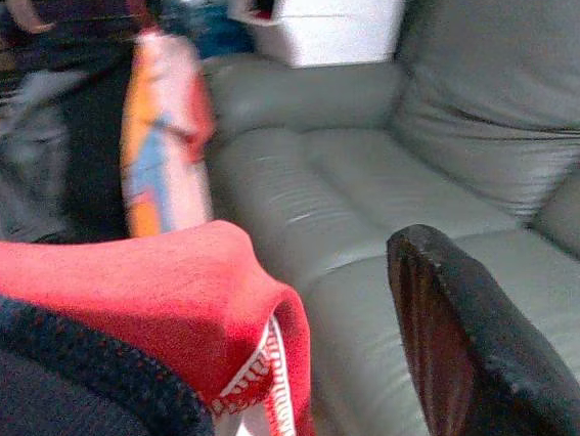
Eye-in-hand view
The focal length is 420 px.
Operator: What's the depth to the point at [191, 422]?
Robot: About 0.070 metres.
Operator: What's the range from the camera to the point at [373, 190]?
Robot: About 0.861 metres.
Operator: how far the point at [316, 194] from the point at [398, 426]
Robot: About 0.464 metres.
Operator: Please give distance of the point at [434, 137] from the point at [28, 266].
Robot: About 0.965 metres.
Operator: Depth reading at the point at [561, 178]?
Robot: About 0.817 metres.
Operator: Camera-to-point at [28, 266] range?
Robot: About 0.077 metres.
